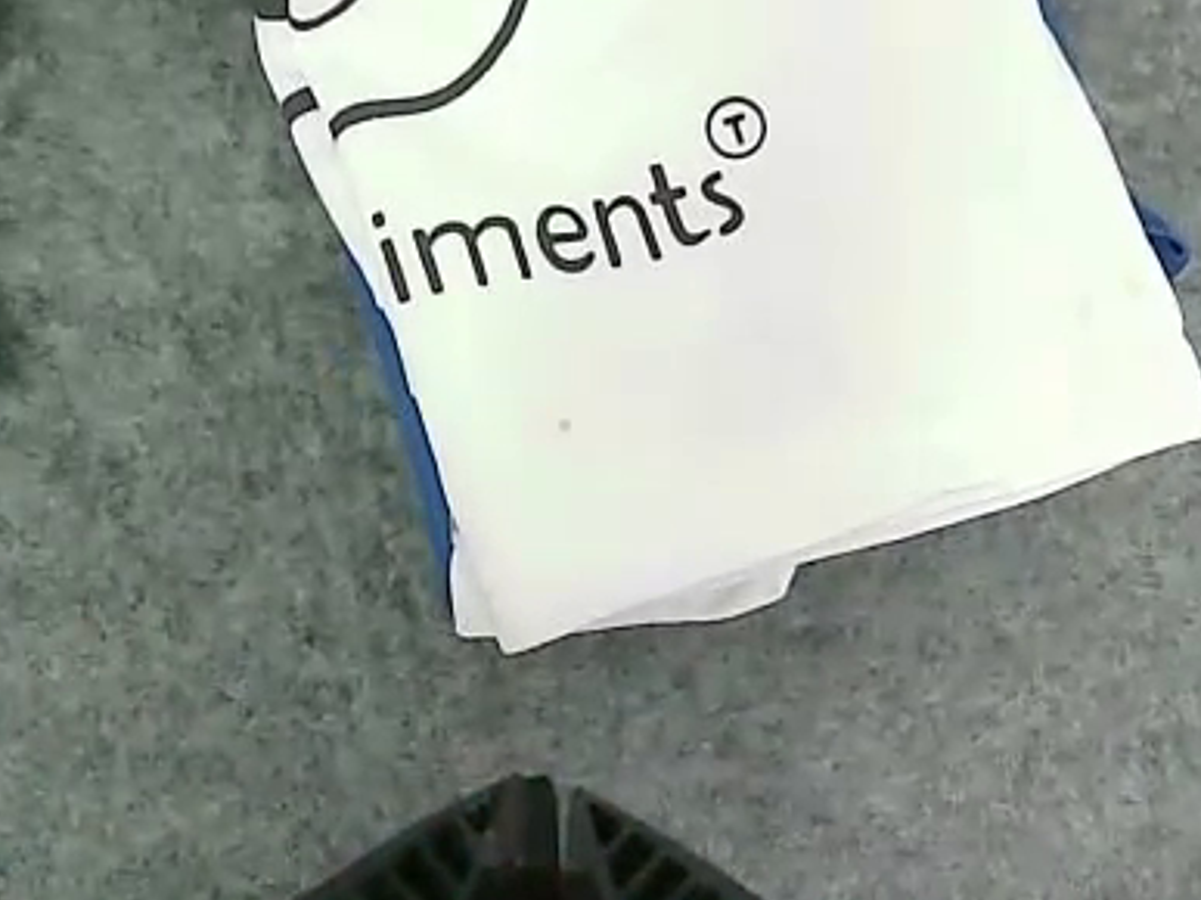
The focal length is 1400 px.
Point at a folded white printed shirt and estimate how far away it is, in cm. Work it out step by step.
Location: (805, 377)
Endpoints: (361, 270), (1046, 28)
Apparent span = sqrt((1046 - 361)^2 + (270 - 28)^2) = 726 px
True span: about 13.9 cm
Depth = focal length * true span / apparent span = 1400 * 13.9 / 726 = 26.8 cm
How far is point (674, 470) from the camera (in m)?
0.26
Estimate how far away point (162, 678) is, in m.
0.27
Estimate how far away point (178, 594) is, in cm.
27.5
